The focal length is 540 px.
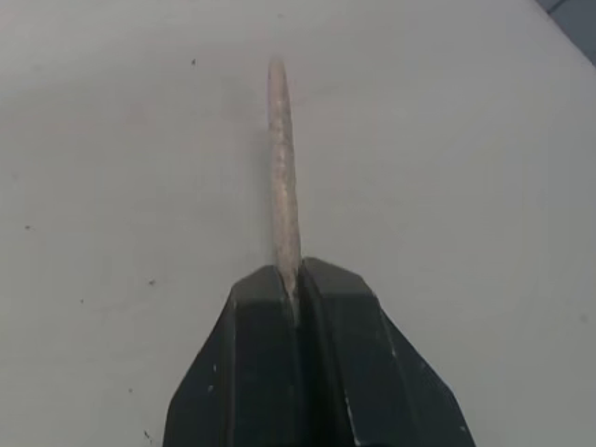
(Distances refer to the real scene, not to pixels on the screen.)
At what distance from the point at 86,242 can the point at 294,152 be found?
0.05 meters

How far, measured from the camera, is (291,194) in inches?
4.46

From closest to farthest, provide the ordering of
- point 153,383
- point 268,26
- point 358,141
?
point 153,383 < point 358,141 < point 268,26

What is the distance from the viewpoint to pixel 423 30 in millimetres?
146

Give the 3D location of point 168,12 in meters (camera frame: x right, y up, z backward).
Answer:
(-0.037, 0.060, -0.150)

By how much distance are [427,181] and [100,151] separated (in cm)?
7.4

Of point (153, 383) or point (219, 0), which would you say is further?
point (219, 0)

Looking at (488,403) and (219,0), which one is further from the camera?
(219,0)

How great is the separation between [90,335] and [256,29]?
0.304 ft

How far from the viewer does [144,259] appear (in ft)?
0.35

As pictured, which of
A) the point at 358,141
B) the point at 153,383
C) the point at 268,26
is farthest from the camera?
the point at 268,26

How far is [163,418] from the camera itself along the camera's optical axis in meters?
0.09

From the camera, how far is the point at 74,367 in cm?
9.3

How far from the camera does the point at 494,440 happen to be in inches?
3.50

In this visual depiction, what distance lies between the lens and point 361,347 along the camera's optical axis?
0.235ft

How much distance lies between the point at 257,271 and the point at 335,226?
0.02 metres

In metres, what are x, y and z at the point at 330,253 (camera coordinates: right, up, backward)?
(0.006, -0.006, -0.107)

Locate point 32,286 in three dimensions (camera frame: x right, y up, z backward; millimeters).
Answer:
(-53, -12, -102)

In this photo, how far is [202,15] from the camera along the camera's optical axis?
149 mm

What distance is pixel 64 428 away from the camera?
87 mm

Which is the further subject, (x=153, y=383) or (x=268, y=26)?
(x=268, y=26)

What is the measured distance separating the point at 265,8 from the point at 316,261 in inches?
3.42

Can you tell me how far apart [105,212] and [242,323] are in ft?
0.17
